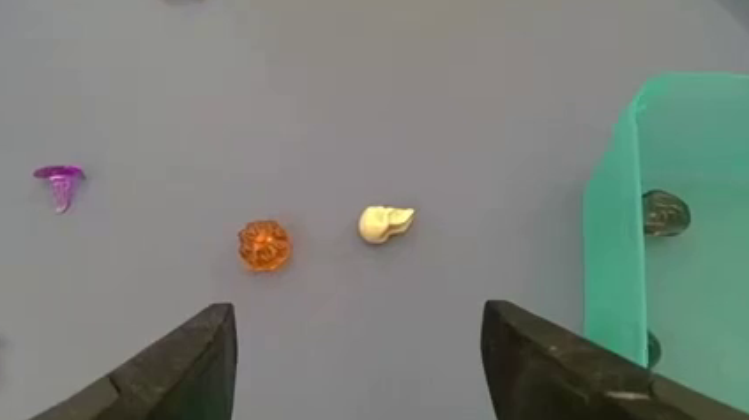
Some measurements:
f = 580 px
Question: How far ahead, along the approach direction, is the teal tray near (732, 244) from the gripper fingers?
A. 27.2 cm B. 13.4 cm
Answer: B. 13.4 cm

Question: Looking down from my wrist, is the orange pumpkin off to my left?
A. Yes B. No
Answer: A. Yes

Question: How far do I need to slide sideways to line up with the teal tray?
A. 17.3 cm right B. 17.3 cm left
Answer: A. 17.3 cm right

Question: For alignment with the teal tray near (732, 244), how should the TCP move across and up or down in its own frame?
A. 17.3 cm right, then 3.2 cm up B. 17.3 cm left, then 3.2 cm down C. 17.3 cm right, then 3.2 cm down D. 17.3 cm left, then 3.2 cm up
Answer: C. 17.3 cm right, then 3.2 cm down

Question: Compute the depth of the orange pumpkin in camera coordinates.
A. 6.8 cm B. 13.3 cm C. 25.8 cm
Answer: C. 25.8 cm

